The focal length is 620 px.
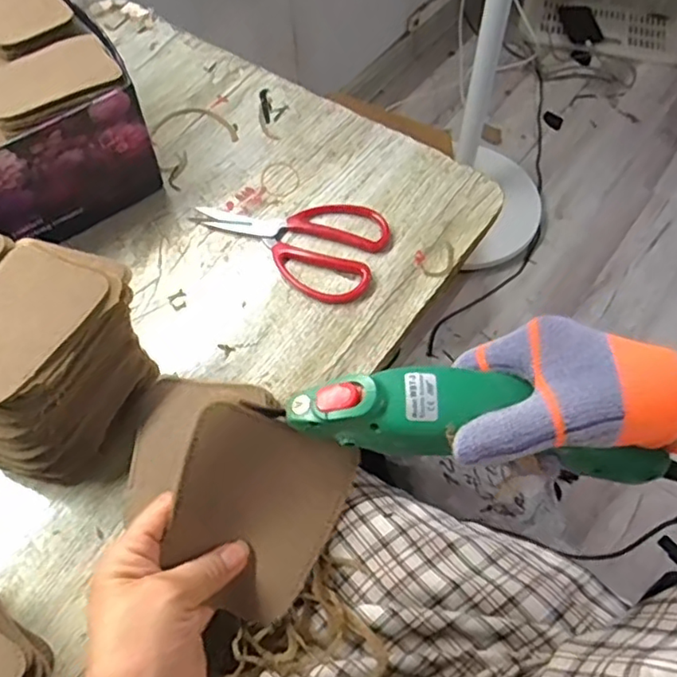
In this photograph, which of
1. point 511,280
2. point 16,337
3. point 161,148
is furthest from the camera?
point 511,280

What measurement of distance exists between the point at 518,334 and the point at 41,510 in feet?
1.21

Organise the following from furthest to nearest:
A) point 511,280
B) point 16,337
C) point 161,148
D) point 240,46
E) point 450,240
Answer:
point 511,280 > point 240,46 > point 161,148 > point 450,240 > point 16,337

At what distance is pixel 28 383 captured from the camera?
1.324 feet

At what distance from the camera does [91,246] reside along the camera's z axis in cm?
60.3

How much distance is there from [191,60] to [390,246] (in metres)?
0.38

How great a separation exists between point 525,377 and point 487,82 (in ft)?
3.09

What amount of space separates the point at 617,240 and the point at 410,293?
37.96 inches

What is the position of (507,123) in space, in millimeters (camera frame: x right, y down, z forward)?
(410, -519, 1504)

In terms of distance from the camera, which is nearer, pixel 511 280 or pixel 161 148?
pixel 161 148

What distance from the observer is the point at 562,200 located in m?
1.37

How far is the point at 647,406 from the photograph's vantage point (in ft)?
0.97

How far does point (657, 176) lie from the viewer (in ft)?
4.62

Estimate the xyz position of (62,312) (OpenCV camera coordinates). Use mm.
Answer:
(-192, -18, 433)

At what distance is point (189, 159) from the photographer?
66.6 cm

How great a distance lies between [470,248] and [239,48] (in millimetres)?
733

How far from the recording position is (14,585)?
0.43 meters

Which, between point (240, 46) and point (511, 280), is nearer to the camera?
point (240, 46)

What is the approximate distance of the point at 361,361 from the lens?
1.725 feet

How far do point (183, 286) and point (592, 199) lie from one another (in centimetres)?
108.8

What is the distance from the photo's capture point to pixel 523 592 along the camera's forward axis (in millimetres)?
462

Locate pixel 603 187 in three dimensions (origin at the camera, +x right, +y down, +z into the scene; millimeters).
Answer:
(589, -336, 1383)

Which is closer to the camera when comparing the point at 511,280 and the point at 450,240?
the point at 450,240
